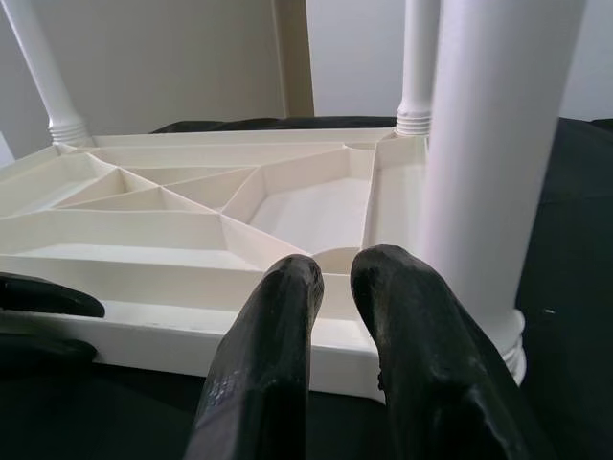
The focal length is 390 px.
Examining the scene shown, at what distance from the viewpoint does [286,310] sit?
7.0 centimetres

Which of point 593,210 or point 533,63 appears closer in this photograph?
point 533,63

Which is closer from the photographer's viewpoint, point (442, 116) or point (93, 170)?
point (442, 116)

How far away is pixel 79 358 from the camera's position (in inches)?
7.66

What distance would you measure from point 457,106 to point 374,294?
0.07 metres

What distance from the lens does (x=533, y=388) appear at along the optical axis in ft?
0.57

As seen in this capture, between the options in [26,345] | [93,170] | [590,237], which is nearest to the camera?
[26,345]

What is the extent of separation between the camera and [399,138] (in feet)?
1.13

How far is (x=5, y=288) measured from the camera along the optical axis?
195mm

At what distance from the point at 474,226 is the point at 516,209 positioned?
0.56 inches

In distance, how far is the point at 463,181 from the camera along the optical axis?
12.6 cm

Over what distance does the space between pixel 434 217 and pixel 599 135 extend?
0.52 metres

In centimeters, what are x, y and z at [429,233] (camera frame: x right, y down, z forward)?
(4.5, 0.3, 14.3)

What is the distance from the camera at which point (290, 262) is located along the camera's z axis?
87mm

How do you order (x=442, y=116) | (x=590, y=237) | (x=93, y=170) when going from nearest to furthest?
(x=442, y=116)
(x=590, y=237)
(x=93, y=170)

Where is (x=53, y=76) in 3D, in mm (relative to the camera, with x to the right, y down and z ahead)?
(-272, -161, 413)

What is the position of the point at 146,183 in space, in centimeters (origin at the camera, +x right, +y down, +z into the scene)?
(-13.7, -3.6, 32.8)

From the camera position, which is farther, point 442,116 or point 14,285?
point 14,285

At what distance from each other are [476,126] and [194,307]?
0.536ft

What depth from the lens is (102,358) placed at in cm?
20.8

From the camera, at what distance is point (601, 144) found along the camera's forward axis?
19.32 inches

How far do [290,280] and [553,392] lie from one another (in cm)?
16.1

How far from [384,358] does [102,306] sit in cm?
19.2
